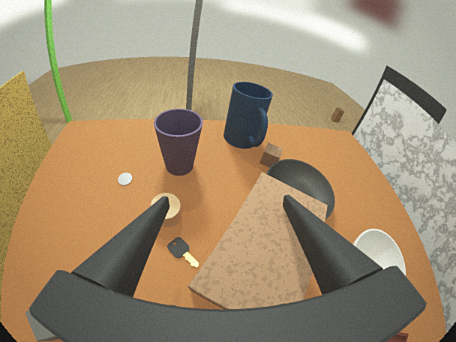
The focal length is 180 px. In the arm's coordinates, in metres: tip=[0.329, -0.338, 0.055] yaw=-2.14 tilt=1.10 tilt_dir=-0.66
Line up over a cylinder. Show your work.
Cylinder: pixel (173, 211)
Going straight down, the gripper lands at: (214, 239)
Offset right in the image ≈ -0.053 m
Offset up in the image ≈ 0.021 m
Image right, in the arm's axes = (cos(yaw), sin(yaw)) = (cos(-2.14), sin(-2.14)) = (-0.539, -0.842)
Image up, in the arm's axes = (-sin(yaw), cos(yaw)) = (0.842, -0.539)
Move = offset right × image right + offset up × image up = -0.053 × (-0.539, -0.842) + 0.021 × (0.842, -0.539) = (0.046, 0.033) m
New position = tip + move = (0.329, -0.338) + (0.046, 0.033) = (0.375, -0.305) m
Length of the move = √(0.046² + 0.033²) = 0.057 m
Lined up to begin with (within 0.02 m)? 0.057 ≥ 0.02, so no
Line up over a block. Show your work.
Block: pixel (271, 154)
Going straight down, the gripper lands at: (214, 239)
Offset right in the image ≈ 0.090 m
Offset up in the image ≈ 0.137 m
Image right, in the arm's axes = (cos(yaw), sin(yaw)) = (cos(-2.14), sin(-2.14)) = (-0.539, -0.842)
Image up, in the arm's axes = (-sin(yaw), cos(yaw)) = (0.842, -0.539)
Move = offset right × image right + offset up × image up = 0.090 × (-0.539, -0.842) + 0.137 × (0.842, -0.539) = (0.067, -0.150) m
New position = tip + move = (0.329, -0.338) + (0.067, -0.150) = (0.396, -0.488) m
Length of the move = √(0.067² + (-0.150)²) = 0.164 m
Lined up to begin with (within 0.02 m)? 0.164 ≥ 0.02, so no
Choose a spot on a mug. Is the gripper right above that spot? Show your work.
Mug: pixel (247, 115)
Going straight down, the gripper lands at: (214, 239)
Offset right in the image ≈ 0.042 m
Offset up in the image ≈ 0.179 m
Image right, in the arm's axes = (cos(yaw), sin(yaw)) = (cos(-2.14), sin(-2.14)) = (-0.539, -0.842)
Image up, in the arm's axes = (-sin(yaw), cos(yaw)) = (0.842, -0.539)
Move = offset right × image right + offset up × image up = 0.042 × (-0.539, -0.842) + 0.179 × (0.842, -0.539) = (0.128, -0.132) m
New position = tip + move = (0.329, -0.338) + (0.128, -0.132) = (0.457, -0.470) m
Length of the move = √(0.128² + (-0.132)²) = 0.184 m
Lined up (within 0.02 m)? 0.184 ≥ 0.02, so no
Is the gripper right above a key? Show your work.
Key: pixel (181, 250)
Going straight down, the gripper lands at: (214, 239)
Offset right in the image ≈ -0.039 m
Offset up in the image ≈ -0.020 m
Image right, in the arm's axes = (cos(yaw), sin(yaw)) = (cos(-2.14), sin(-2.14)) = (-0.539, -0.842)
Image up, in the arm's axes = (-sin(yaw), cos(yaw)) = (0.842, -0.539)
Move = offset right × image right + offset up × image up = -0.039 × (-0.539, -0.842) + (-0.020) × (0.842, -0.539) = (0.004, 0.044) m
New position = tip + move = (0.329, -0.338) + (0.004, 0.044) = (0.333, -0.294) m
Length of the move = √(0.004² + 0.044²) = 0.044 m
Lined up (within 0.02 m)? 0.044 ≥ 0.02, so no
